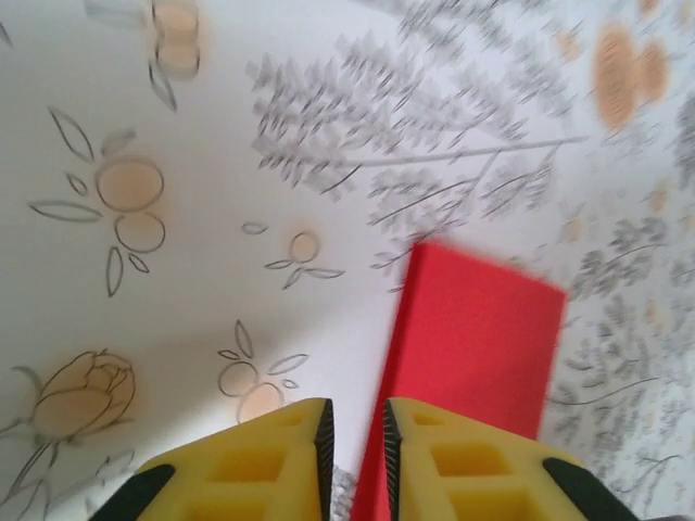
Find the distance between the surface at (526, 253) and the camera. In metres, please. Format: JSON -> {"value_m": 0.168}
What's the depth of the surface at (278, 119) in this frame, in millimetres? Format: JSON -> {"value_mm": 105}
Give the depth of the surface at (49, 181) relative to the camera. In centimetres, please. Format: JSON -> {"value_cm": 8.0}
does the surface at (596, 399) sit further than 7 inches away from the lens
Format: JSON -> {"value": true}
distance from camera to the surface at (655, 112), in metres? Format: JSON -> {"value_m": 0.224}
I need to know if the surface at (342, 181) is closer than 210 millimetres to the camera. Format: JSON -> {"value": true}
